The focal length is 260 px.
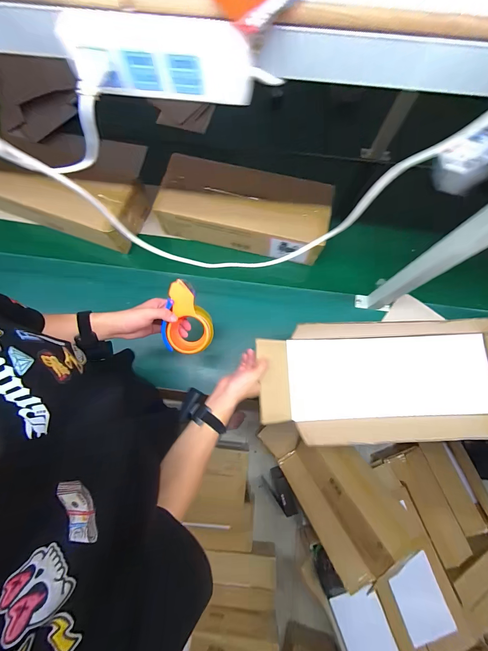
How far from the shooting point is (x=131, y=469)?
1.308 ft

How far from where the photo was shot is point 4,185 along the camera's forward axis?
758 millimetres

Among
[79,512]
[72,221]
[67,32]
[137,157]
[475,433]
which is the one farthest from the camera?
[137,157]

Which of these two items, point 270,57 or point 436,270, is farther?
point 436,270

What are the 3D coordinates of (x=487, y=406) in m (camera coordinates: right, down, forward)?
(0.561, 0.187, 0.610)

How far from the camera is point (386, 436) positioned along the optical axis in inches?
20.34

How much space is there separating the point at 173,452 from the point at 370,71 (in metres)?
0.553

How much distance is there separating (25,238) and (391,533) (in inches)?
63.91

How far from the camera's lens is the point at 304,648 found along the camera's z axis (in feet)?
3.664

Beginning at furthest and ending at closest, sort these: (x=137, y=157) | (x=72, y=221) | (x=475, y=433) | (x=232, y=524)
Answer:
(x=232, y=524), (x=137, y=157), (x=72, y=221), (x=475, y=433)

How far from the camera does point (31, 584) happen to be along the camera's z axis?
0.167 metres

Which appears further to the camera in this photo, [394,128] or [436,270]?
[394,128]

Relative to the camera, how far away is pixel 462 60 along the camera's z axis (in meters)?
0.235

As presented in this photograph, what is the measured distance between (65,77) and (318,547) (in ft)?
6.257

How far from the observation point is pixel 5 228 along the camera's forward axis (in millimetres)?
977

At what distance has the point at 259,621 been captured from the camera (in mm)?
1058

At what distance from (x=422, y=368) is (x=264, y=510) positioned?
112.3 centimetres

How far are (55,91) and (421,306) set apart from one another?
136.4cm

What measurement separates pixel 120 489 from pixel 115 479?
0.67 inches

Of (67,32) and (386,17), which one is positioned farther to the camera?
(67,32)

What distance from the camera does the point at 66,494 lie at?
21.9 centimetres

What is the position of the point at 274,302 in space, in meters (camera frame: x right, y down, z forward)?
(0.092, -0.068, 0.798)

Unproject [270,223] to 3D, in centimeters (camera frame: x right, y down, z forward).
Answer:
(7.1, -27.6, 71.9)
